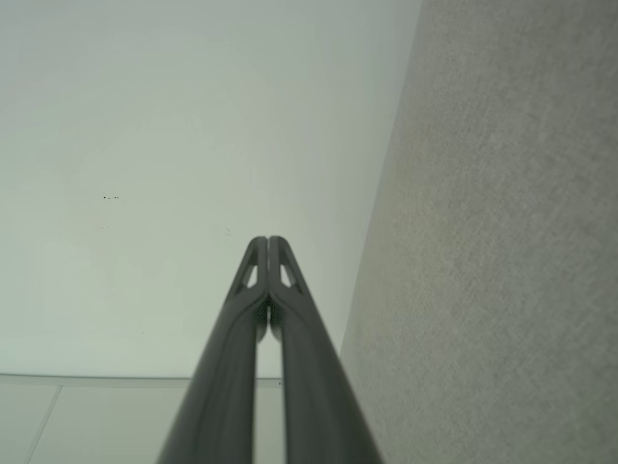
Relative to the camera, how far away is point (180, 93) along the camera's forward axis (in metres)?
0.47

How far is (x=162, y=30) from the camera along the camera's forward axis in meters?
0.43

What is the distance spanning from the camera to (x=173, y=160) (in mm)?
513

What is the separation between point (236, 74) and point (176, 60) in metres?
0.09

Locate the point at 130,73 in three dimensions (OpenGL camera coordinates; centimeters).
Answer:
(-27.0, 24.2, -44.3)

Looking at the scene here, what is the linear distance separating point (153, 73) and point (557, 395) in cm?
55.4

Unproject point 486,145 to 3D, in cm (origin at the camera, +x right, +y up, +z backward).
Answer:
(10.4, 5.1, -20.1)

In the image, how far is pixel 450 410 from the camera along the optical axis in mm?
231

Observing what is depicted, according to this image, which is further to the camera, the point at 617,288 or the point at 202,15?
the point at 202,15

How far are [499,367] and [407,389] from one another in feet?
0.42

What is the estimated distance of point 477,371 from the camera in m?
0.20

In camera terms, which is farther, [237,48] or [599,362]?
[237,48]

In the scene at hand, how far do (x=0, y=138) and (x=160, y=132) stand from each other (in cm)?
27.1

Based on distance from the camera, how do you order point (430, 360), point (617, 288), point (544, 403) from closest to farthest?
point (617, 288) → point (544, 403) → point (430, 360)

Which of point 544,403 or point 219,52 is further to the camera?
point 219,52

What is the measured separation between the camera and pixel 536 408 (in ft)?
0.54

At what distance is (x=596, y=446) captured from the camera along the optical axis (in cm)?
13.7

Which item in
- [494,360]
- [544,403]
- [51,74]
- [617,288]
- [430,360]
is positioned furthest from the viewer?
[51,74]

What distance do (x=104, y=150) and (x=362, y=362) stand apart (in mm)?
517

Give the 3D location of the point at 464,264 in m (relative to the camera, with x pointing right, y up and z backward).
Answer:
(0.099, -0.021, -0.219)

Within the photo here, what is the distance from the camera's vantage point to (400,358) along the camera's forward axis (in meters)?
0.31

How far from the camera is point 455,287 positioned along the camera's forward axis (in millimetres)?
228

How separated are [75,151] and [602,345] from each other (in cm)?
63.9
